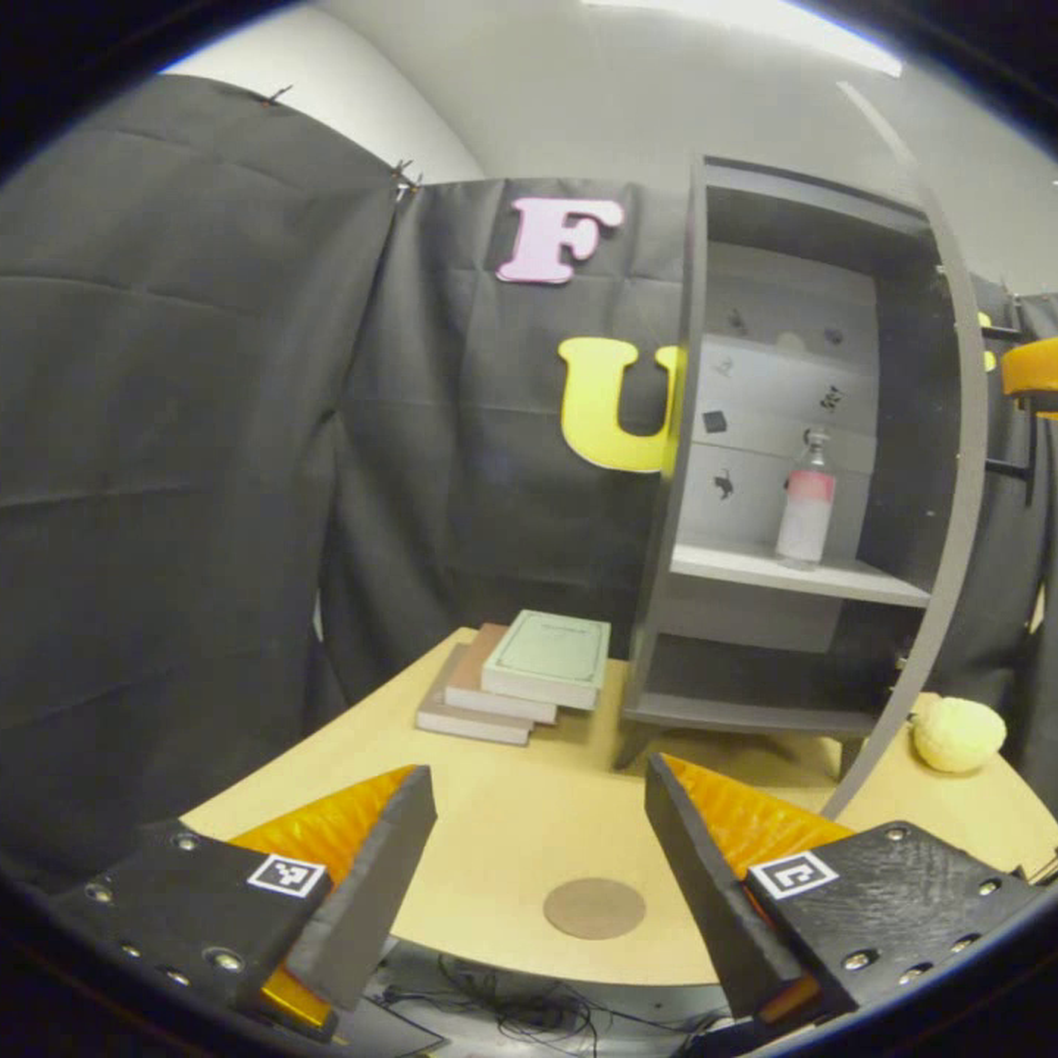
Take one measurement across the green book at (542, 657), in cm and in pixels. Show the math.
Physical span ~ 16.7 cm
Endpoints: (495, 650), (604, 667)
Span in pixels = sqrt((604 - 495)**2 + (667 - 650)**2) = 110 px
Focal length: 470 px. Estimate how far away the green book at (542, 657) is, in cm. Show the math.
Distance = focal length * physical span / span in pixels = 470 * 16.7 / 110 = 71.4 cm
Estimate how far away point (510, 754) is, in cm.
59.4
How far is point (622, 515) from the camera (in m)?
0.94
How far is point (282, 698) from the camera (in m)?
0.89
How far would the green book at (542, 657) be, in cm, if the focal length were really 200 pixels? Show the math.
Distance = focal length * physical span / span in pixels = 200 * 16.7 / 110 = 30.4 cm
